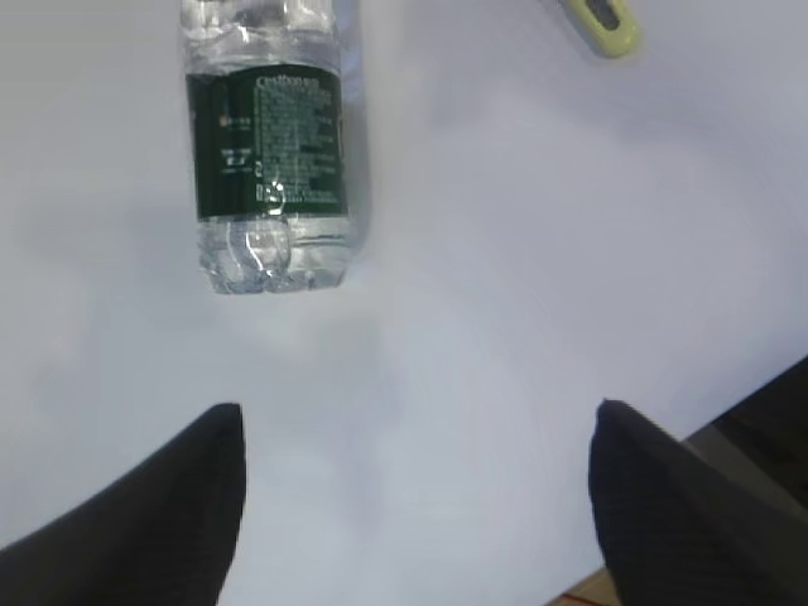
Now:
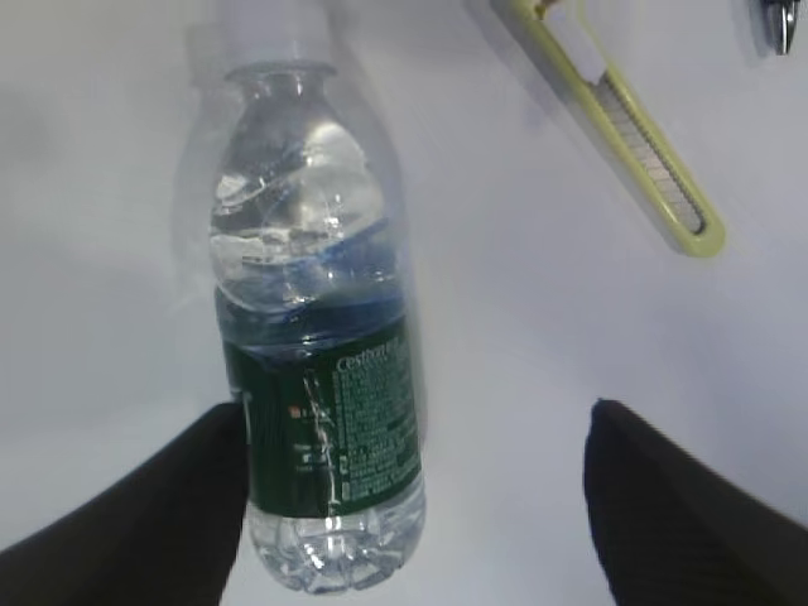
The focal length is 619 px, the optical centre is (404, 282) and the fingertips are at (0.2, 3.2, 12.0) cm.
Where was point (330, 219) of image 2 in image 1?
out of view
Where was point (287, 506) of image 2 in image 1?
[213, 206]
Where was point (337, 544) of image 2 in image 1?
[254, 242]
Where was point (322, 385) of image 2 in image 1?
[244, 98]
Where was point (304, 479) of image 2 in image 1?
[228, 180]
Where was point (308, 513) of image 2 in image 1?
[230, 210]
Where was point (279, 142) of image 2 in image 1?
out of view
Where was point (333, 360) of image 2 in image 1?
[254, 77]
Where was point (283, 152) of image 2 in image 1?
out of view
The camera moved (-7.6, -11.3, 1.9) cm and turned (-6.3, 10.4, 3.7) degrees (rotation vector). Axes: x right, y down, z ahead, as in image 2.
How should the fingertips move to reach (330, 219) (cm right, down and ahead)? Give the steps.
Match in image 1: out of view, so can't triangulate
Depth by eye: about 18.4 cm
Right of the camera = (x - centre x) * depth / focal length = (330 - 404) * 18.4 / 619 = -2.2 cm
Down from the camera = (y - centre y) * depth / focal length = (219 - 282) * 18.4 / 619 = -1.9 cm
Offset = (right, down, depth) - fingertips = (-2.2, -1.9, 18.4) - (0.2, 3.2, 12.0) = (-2.4, -5.1, 6.4) cm
If I closed now, would that point be between the fingertips? no
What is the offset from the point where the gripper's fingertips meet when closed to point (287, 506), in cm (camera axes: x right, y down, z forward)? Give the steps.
Match in image 1: (213, 206)
Lens distortion: small
Corrected for the turn = (213, 206) rotated by (6.3, -10.4, -3.7) degrees = (68, 144)
Parallax in y = 144 - 506 = -362 px
Pixels from centre = 144 - 282 = -138 px
Depth = (focal length * move down - pixels from centre * move ahead) / parallax = (619 * (-11.3) - (-138) * 1.9) / (-362) = (-6994.7 - (-262.2)) / (-362) = -6732.5 / (-362) = 18.6 cm
Right of the camera = (x - centre x) * depth / focal length = (287 - 404) * 18.6 / 619 = -3.5 cm
Down from the camera = (y - centre y) * depth / focal length = (506 - 282) * 18.6 / 619 = 6.7 cm
Offset = (right, down, depth) - fingertips = (-3.5, 6.7, 18.6) - (0.2, 3.2, 12.0) = (-3.7, 3.5, 6.6) cm
If I closed now, would that point be between the fingertips? no
